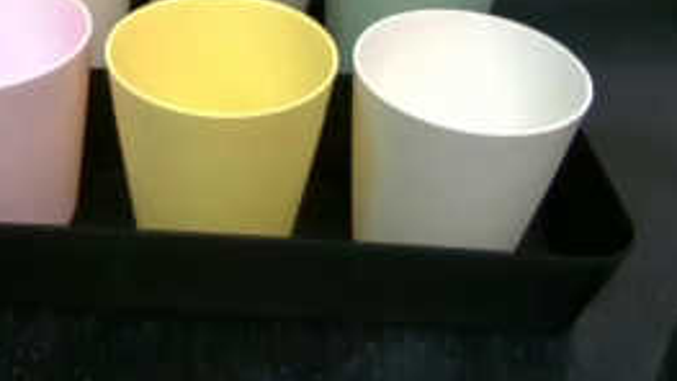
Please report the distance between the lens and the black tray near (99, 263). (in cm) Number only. 27.5
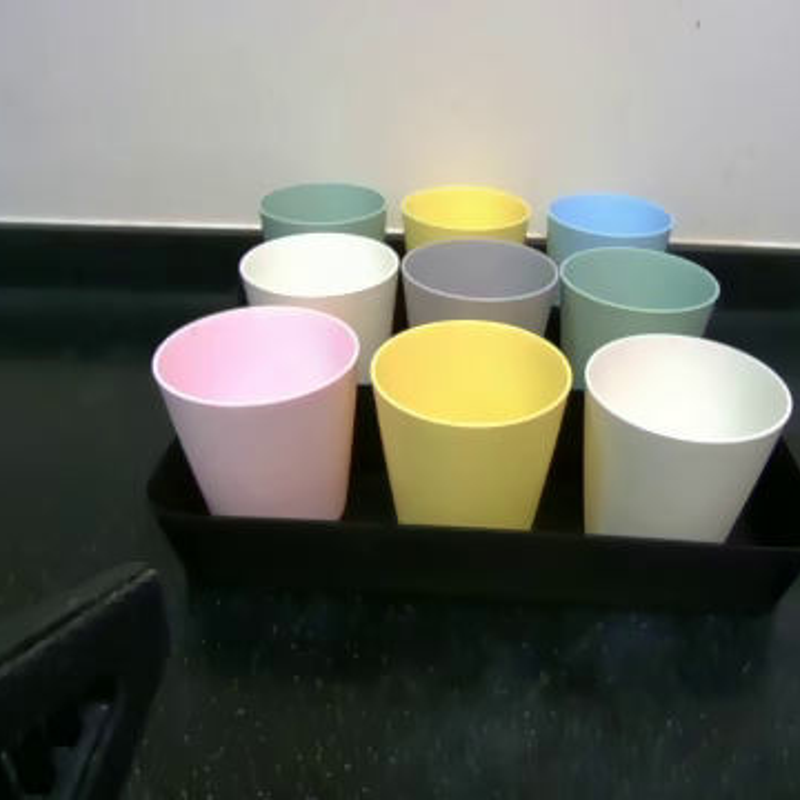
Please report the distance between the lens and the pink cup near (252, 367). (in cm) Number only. 30.3
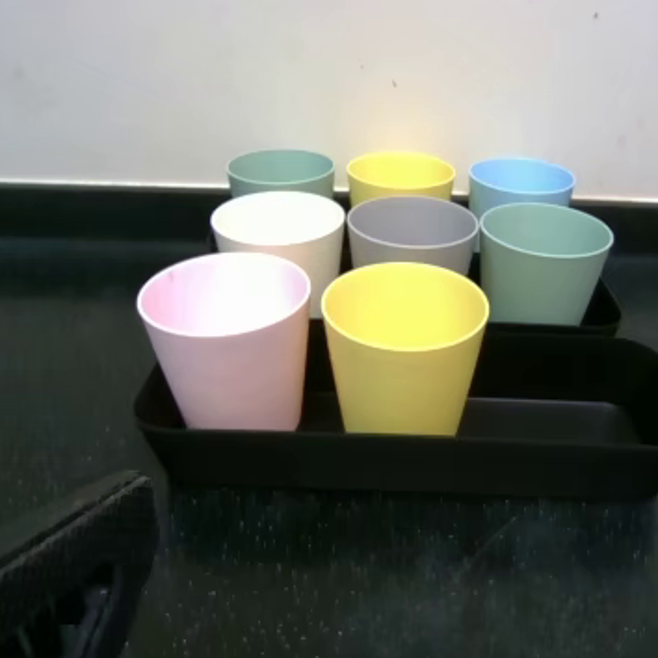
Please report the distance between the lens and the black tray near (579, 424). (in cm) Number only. 34.0
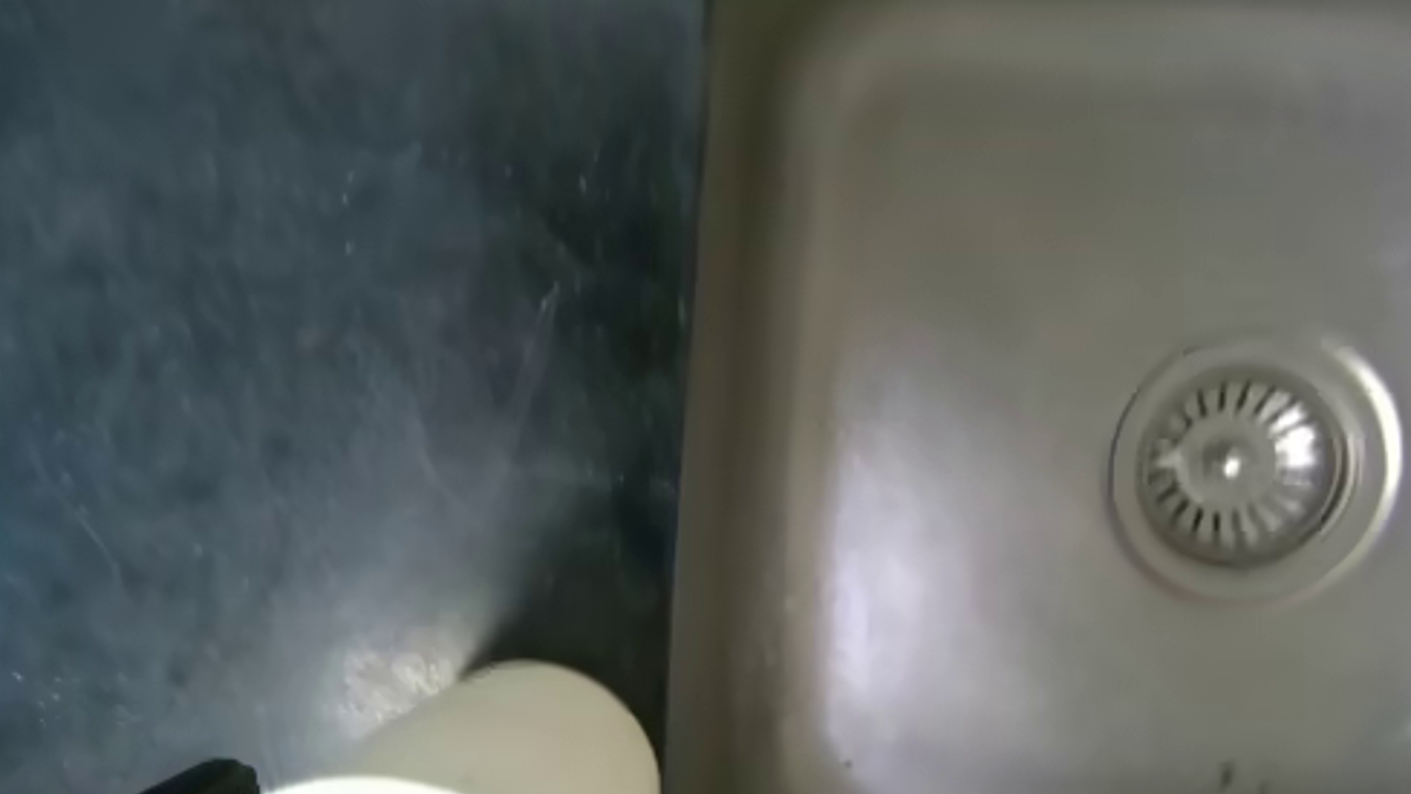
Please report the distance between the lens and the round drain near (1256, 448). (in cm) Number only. 40.6
